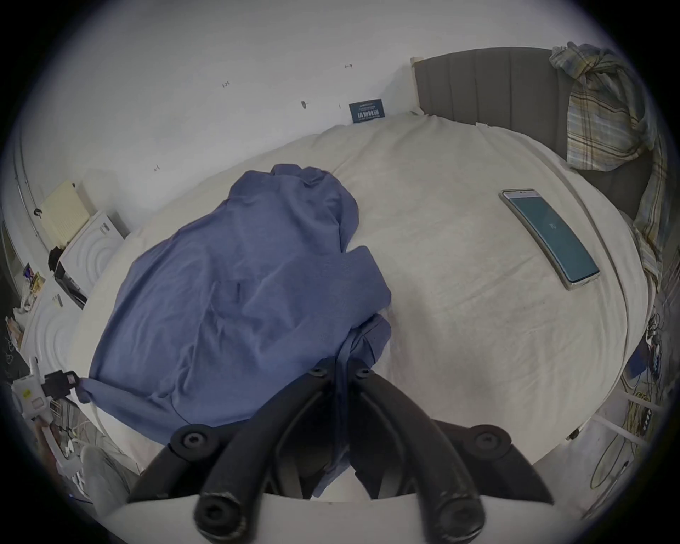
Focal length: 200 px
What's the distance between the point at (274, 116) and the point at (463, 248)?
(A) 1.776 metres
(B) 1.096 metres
(B) 1.096 metres
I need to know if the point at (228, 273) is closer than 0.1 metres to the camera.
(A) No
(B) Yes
(A) No
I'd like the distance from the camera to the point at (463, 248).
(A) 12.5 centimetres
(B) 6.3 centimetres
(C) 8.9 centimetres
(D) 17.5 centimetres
(D) 17.5 centimetres
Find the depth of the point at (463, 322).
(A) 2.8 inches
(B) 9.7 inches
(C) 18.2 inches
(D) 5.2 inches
(D) 5.2 inches
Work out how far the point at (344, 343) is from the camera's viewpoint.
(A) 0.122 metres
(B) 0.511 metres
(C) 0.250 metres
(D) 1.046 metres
(A) 0.122 metres
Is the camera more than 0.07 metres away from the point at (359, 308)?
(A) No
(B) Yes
(B) Yes
